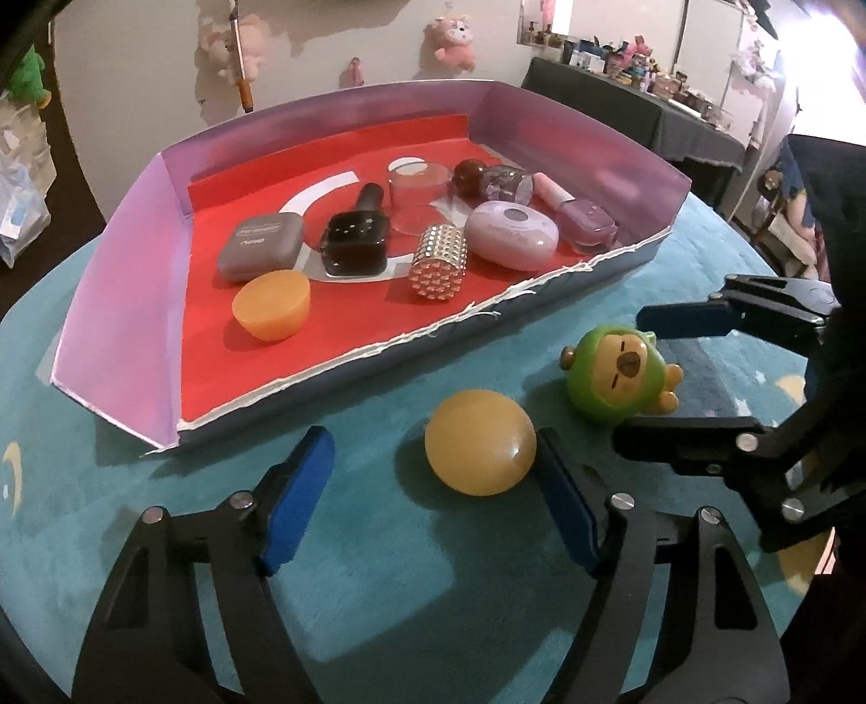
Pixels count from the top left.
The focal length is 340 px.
Query: checking depth order, the studded gold tube or the purple nail polish bottle @ (586,219) nearer the camera?
Result: The studded gold tube is closest.
Query: checking depth order, the pink oval case @ (512,233) or the smooth yellow ball nearer the camera?
Result: The smooth yellow ball is closest.
Query: checking depth order, the orange cup or the black bottle @ (355,241) nearer the camera?
Result: The orange cup is closest.
Query: checking depth order, the grey case @ (261,247) or the soft teal table cover nearer the camera?
Result: The soft teal table cover is closest.
